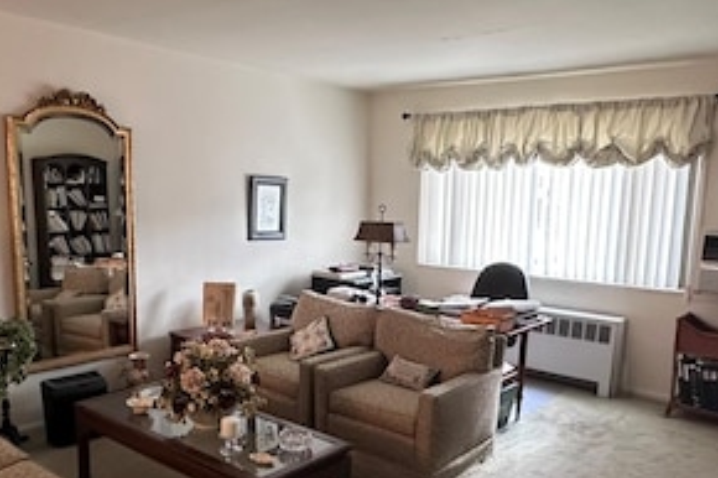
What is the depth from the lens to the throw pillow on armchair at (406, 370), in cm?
376.2
